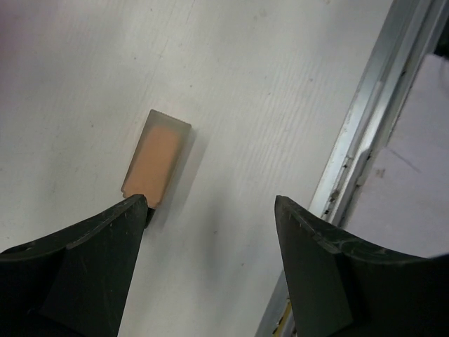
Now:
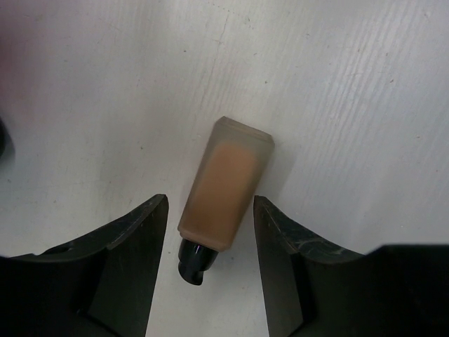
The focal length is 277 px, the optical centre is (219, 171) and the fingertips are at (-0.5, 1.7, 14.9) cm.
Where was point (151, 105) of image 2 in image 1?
[105, 94]
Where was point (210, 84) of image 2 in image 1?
[151, 83]
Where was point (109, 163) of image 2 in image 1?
[62, 137]
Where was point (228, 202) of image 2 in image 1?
[159, 170]
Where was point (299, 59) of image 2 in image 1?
[213, 74]
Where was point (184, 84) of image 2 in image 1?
[132, 81]
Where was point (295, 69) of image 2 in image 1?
[210, 80]
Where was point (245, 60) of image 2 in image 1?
[177, 69]
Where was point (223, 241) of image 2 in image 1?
[156, 199]
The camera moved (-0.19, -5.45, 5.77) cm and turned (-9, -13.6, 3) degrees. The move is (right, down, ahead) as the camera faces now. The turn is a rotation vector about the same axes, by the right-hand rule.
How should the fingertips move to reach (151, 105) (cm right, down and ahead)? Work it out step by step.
In image 1: (105, 94)
Lens distortion: small
Without the rotation = (105, 94) rotated by (9, 13.6, -3) degrees = (167, 56)
Disparity in y = 56 - 105 = -49 px
Pixels from centre = 56 - 171 = -115 px
Depth = (focal length * move down - pixels from centre * move ahead) / disparity = (277 * (-5.45) - (-115) * 5.77) / (-49) = (-1509.65 - (-663.55)) / (-49) = -846.1 / (-49) = 17.3 cm
Right of the camera = (x - centre x) * depth / focal length = (151 - 219) * 17.3 / 277 = -4.2 cm
Down from the camera = (y - centre y) * depth / focal length = (105 - 171) * 17.3 / 277 = -4.1 cm
Offset = (right, down, depth) - fingertips = (-4.2, -4.1, 17.3) - (-0.5, 1.7, 14.9) = (-3.7, -5.8, 2.4) cm
If I closed now, would that point be between the fingertips? no
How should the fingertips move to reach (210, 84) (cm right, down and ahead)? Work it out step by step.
In image 1: (151, 83)
Lens distortion: small
Without the rotation = (151, 83) rotated by (9, 13.6, -3) degrees = (210, 38)
Disparity in y = 38 - 84 = -46 px
Pixels from centre = 38 - 171 = -133 px
Depth = (focal length * move down - pixels from centre * move ahead) / disparity = (277 * (-5.45) - (-133) * 5.77) / (-46) = (-1509.65 - (-767.41)) / (-46) = -742.24 / (-46) = 16.1 cm
Right of the camera = (x - centre x) * depth / focal length = (210 - 219) * 16.1 / 277 = -0.5 cm
Down from the camera = (y - centre y) * depth / focal length = (84 - 171) * 16.1 / 277 = -5.1 cm
Offset = (right, down, depth) - fingertips = (-0.5, -5.1, 16.1) - (-0.5, 1.7, 14.9) = (0.0, -6.8, 1.2) cm
If I closed now, would that point be between the fingertips? no
